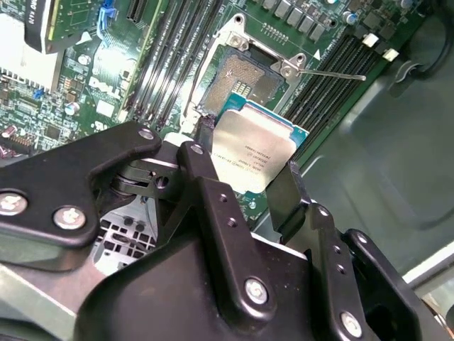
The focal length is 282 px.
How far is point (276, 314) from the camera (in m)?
0.068
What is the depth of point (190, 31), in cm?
20.6
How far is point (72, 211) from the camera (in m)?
0.063
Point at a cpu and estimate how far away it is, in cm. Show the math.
Pixel: (258, 149)
Edges: (214, 129), (283, 168)
Size in pixels = √((283 − 214)² + (168 − 129)²) = 79 px
Real size ≈ 4.4 cm
Distance from the camera = focal length × real size / size in pixels = 282 × 4.4 / 79 = 15.7 cm
